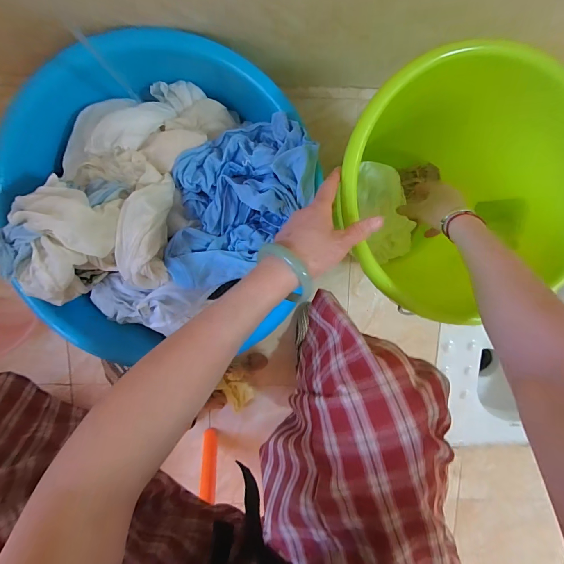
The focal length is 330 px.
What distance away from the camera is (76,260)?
0.43 meters

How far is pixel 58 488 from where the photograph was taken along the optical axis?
20.8cm

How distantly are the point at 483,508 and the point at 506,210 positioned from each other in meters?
0.74

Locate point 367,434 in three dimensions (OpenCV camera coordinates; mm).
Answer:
(65, 115, 248)

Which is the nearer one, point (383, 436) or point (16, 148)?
point (383, 436)

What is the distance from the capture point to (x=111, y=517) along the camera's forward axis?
0.21 m

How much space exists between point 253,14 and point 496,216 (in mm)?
482

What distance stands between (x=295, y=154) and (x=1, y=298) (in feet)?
2.15

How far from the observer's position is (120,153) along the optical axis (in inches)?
18.29

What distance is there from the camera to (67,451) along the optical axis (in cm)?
22.8

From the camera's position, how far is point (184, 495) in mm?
499

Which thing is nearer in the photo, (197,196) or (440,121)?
(197,196)

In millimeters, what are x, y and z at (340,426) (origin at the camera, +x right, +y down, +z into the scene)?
(47, 115, 260)

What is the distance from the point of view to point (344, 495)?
0.27m

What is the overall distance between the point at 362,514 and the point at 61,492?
220 mm

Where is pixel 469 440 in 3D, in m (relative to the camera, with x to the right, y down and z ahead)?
(0.433, 0.365, 0.755)

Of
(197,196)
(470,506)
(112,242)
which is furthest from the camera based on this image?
(470,506)

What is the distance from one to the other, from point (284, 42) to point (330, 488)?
1.924ft

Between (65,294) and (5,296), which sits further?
(5,296)

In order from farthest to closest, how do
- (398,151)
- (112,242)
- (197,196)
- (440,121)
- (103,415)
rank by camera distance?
(398,151) → (440,121) → (197,196) → (112,242) → (103,415)

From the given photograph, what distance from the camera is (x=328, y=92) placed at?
636 mm

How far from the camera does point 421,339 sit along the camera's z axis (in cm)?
70.5

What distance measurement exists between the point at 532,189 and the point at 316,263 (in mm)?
391
